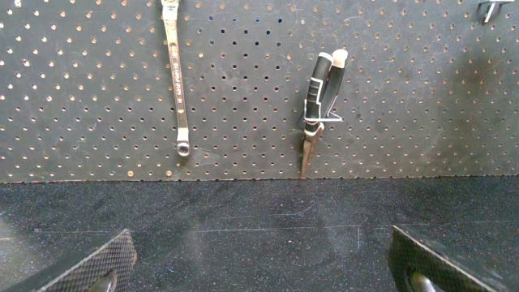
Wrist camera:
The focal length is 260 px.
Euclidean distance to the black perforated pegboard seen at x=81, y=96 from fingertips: 31.9 cm
